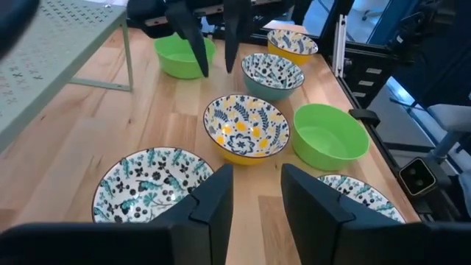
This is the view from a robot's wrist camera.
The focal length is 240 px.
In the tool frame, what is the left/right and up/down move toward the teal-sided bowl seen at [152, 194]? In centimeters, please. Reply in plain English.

10.9 centimetres to the left and 10.5 centimetres down in the gripper frame.

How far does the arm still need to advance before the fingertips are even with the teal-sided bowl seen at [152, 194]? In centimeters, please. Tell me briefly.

Approx. 14.0 centimetres.

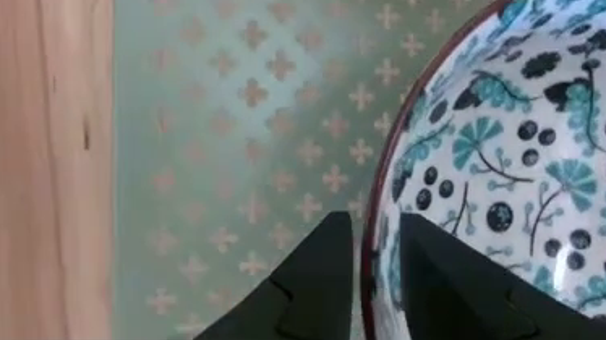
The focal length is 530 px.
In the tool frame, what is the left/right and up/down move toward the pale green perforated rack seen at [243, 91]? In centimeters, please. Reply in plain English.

3.3 centimetres to the left and 1.8 centimetres up in the gripper frame.

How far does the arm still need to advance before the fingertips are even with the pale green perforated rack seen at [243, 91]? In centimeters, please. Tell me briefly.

Approx. 4.7 centimetres.

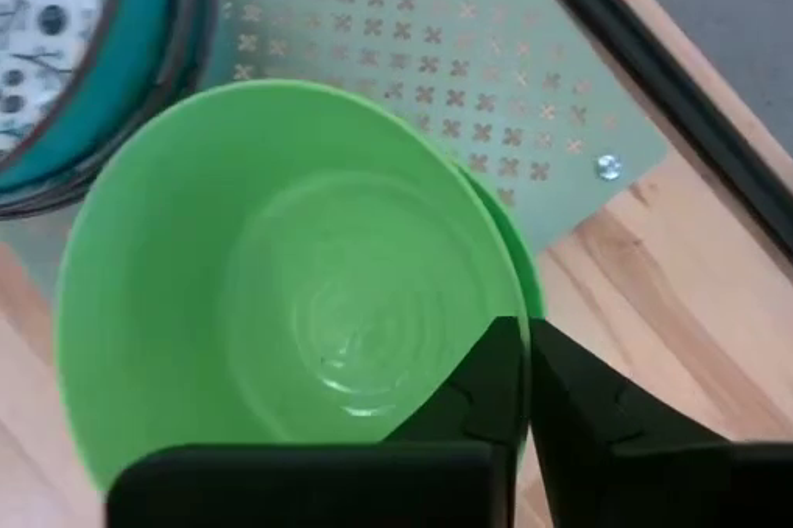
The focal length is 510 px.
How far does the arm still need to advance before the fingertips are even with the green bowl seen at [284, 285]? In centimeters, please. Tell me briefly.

Approx. 3.3 centimetres.

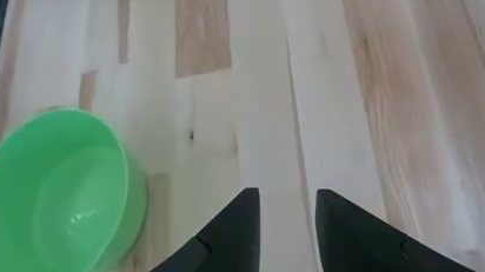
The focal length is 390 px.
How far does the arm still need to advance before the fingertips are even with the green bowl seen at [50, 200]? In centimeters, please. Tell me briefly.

Approx. 15.8 centimetres.

